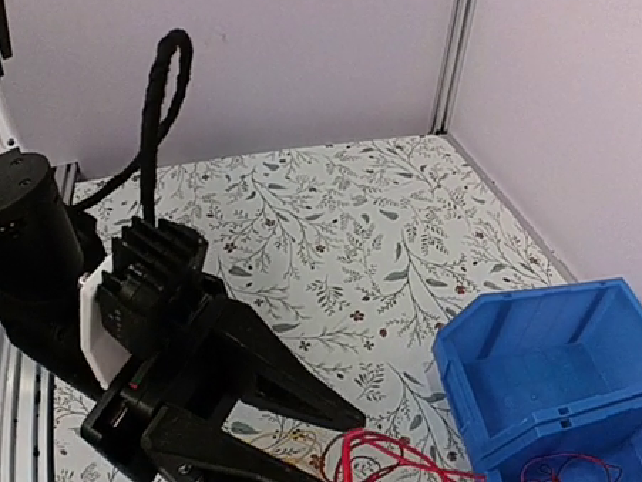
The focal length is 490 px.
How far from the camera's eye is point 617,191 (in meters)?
0.569

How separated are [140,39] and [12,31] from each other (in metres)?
0.220

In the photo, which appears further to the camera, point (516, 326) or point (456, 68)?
point (456, 68)

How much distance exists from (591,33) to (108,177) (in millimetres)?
848

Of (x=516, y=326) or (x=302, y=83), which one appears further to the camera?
(x=302, y=83)

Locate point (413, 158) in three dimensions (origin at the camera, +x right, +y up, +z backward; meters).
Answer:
(0.169, 0.152, -0.872)

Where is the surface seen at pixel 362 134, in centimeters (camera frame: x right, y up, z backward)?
(8.3, 21.7, -97.0)

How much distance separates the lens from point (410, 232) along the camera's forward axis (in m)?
0.716

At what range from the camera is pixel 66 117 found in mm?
760

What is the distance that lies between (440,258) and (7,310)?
0.575m

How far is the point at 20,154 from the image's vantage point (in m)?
0.214

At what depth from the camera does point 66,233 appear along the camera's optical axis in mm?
212

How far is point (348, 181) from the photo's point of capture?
0.806 m

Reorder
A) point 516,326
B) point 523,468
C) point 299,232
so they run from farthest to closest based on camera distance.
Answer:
point 299,232
point 516,326
point 523,468

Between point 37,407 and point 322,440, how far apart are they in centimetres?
33.0

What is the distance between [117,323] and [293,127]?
0.802m

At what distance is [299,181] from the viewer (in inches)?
31.43

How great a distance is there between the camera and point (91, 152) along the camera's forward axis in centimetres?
82.1

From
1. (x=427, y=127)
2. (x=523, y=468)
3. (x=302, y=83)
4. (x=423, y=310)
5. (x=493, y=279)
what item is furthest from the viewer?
(x=427, y=127)

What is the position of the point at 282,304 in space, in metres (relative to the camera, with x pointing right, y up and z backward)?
(-0.048, -0.080, -0.603)

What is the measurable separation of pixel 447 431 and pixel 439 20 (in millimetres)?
723

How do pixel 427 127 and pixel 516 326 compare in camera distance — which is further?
pixel 427 127

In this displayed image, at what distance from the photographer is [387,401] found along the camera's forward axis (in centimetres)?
50.6
